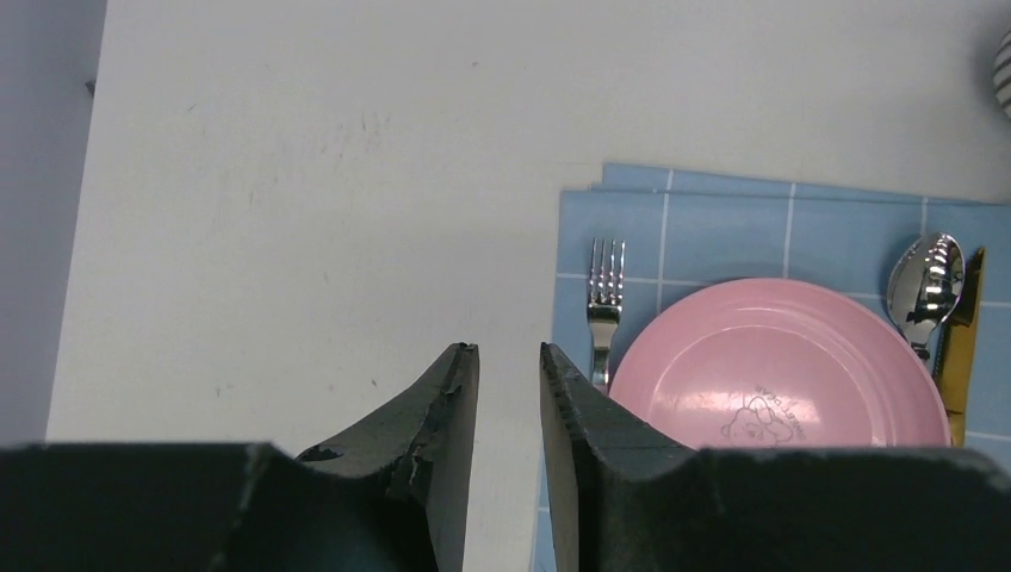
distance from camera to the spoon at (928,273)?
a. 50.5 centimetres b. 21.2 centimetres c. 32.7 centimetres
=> c.
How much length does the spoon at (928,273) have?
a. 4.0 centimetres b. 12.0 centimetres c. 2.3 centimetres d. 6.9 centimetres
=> d.
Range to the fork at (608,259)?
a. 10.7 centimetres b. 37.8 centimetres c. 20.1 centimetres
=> b.
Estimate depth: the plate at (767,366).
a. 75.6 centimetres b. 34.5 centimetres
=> b.
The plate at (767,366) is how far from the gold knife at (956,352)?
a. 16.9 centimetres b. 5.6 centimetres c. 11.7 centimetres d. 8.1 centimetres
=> c.
